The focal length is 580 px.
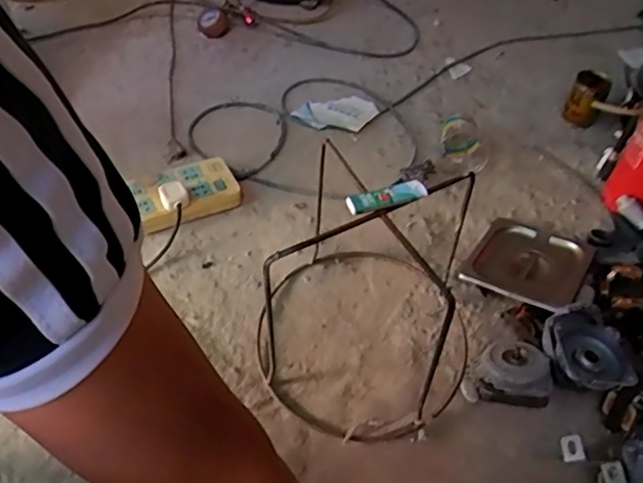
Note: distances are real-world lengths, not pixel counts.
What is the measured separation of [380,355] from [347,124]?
0.47 metres

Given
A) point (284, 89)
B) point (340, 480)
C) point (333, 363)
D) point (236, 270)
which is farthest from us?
point (284, 89)

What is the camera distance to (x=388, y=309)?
805 millimetres

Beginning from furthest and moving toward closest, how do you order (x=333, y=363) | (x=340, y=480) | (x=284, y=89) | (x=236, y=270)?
(x=284, y=89), (x=236, y=270), (x=333, y=363), (x=340, y=480)

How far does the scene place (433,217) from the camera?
3.064 ft

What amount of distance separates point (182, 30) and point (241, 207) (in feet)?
1.85

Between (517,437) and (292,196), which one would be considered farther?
(292,196)

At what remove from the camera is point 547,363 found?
70.9 centimetres

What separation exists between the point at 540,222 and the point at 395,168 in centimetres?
25.4

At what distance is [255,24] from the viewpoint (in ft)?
4.17

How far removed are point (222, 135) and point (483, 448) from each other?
703 millimetres

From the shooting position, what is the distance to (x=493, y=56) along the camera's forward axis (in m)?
1.23

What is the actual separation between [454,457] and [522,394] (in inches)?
4.40

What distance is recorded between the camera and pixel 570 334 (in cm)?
70.8

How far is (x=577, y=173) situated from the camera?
100.2 centimetres

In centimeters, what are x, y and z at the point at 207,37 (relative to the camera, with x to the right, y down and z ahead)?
(-24.4, -43.6, 122.9)

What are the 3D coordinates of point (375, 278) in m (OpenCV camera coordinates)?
(0.079, 0.055, 0.846)

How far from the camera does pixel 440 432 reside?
70.3cm

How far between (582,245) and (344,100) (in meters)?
0.50

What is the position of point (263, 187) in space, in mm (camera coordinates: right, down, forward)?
(-96, -89, 954)

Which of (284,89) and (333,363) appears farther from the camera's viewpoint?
(284,89)

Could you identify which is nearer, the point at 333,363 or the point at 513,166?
the point at 333,363

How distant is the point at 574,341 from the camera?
70.7cm
